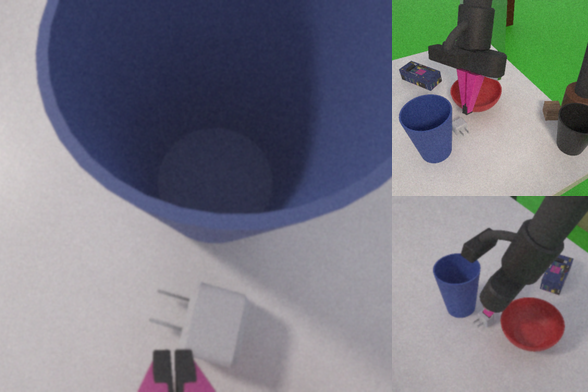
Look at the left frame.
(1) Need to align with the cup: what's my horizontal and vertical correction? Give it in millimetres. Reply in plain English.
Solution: Approximately 35 millimeters to the right and 96 millimeters up.
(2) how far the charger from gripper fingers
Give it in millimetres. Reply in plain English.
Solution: About 34 millimeters straight-line.
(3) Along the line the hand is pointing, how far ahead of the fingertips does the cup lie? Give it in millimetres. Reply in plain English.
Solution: 57 millimeters from the fingertips.
